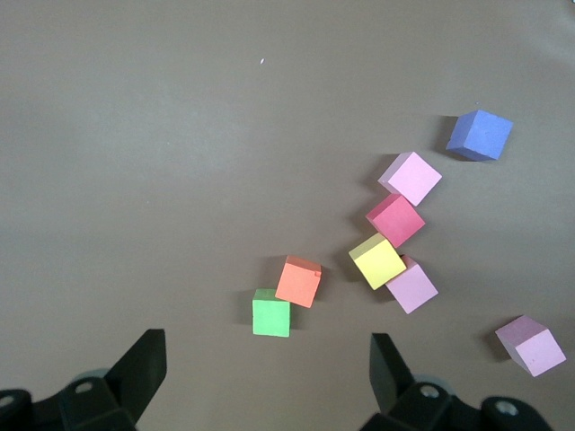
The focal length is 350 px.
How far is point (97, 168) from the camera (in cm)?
59.6
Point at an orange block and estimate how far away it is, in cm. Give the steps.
Pixel: (300, 277)
Edges: (292, 302), (305, 261)
Size in pixels = √((305 - 292)² + (302 - 261)²) = 43 px
True size ≈ 6.9 cm
Depth = focal length × true size / size in pixels = 350 × 6.9 / 43 = 56.2 cm
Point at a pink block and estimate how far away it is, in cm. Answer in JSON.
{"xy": [530, 343], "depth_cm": 56.0}
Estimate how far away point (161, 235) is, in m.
0.61
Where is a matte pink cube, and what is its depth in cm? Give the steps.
Pixel: (411, 287)
Edges: (392, 294), (423, 272)
Size in pixels = √((423 - 392)² + (294 - 272)²) = 38 px
True size ≈ 5.9 cm
Depth = focal length × true size / size in pixels = 350 × 5.9 / 38 = 54.3 cm
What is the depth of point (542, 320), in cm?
61.8
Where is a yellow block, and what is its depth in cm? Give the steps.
Pixel: (375, 258)
Edges: (365, 242), (390, 280)
Size in pixels = √((390 - 365)² + (280 - 242)²) = 45 px
True size ≈ 7.3 cm
Depth = focal length × true size / size in pixels = 350 × 7.3 / 45 = 56.8 cm
